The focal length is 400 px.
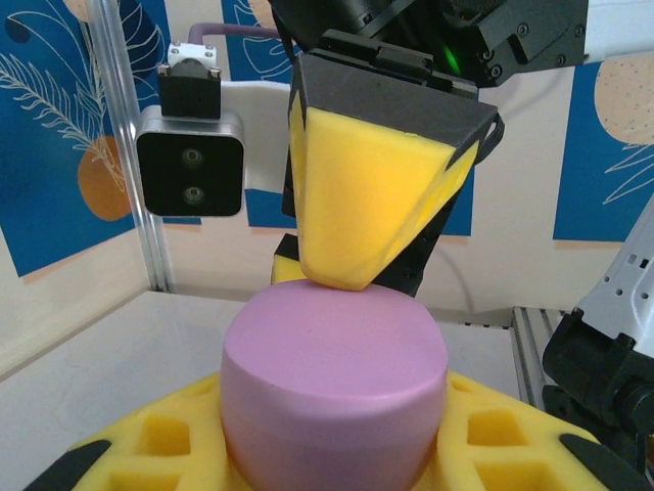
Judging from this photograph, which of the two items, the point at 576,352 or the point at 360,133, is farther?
the point at 576,352

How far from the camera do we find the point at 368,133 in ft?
0.278

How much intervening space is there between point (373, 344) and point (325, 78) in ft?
0.224

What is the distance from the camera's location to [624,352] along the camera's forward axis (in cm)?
31.8

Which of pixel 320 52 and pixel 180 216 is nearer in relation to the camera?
pixel 320 52

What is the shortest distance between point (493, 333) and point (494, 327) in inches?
3.42

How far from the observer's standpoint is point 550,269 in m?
0.654

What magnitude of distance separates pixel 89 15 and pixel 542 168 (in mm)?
817

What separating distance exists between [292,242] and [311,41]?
0.106m

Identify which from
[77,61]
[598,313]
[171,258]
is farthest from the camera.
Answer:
[171,258]

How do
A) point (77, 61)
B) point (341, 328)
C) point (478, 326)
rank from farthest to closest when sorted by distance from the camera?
point (77, 61)
point (478, 326)
point (341, 328)

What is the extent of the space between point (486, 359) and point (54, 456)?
21.39 inches

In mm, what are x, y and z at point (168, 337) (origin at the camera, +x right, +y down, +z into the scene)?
(-267, 154, 669)

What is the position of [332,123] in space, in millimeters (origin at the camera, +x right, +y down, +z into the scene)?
(1, -26, 85)

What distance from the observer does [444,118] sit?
3.76 inches

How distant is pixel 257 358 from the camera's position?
0.202 feet

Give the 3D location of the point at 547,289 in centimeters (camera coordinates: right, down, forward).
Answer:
(36.7, 7.5, 66.7)

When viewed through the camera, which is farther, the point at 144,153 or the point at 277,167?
the point at 277,167

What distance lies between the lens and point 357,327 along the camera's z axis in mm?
72

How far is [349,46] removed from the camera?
13.9 centimetres

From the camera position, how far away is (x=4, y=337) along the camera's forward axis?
1.987ft

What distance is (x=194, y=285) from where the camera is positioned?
896mm

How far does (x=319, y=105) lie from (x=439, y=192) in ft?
0.116
